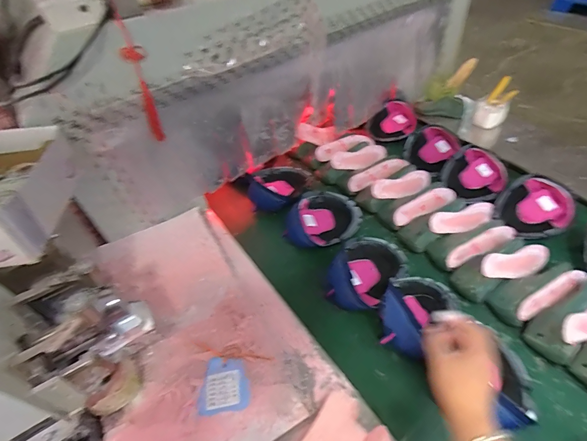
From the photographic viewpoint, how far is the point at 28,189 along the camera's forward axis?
1.669 ft

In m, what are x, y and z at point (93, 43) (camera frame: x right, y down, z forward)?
(-0.311, -0.277, 0.557)

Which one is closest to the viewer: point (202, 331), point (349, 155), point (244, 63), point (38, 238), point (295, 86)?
point (38, 238)

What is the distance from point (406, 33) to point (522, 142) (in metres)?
0.489

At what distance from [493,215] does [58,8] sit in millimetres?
944

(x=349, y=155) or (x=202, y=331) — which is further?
(x=349, y=155)

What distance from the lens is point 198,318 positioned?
67.1 cm

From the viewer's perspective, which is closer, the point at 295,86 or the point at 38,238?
the point at 38,238

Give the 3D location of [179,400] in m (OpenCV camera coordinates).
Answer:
(-0.186, 0.298, 0.574)

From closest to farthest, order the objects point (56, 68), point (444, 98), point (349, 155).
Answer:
1. point (56, 68)
2. point (349, 155)
3. point (444, 98)

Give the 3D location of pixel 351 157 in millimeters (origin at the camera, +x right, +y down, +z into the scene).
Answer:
(175, -183, 977)

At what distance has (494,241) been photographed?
0.737 metres

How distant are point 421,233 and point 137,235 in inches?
25.60

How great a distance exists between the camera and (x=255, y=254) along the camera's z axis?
0.827m

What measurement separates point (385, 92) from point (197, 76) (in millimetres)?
634

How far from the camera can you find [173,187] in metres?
0.818

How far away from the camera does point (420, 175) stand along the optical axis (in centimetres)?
90.8

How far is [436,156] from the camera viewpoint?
1.011 m

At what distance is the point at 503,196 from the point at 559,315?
1.077 feet

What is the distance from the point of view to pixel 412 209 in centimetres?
83.1

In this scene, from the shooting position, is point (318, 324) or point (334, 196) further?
point (334, 196)

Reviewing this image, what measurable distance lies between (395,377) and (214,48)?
727 mm

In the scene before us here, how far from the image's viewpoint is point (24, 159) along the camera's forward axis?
574 mm
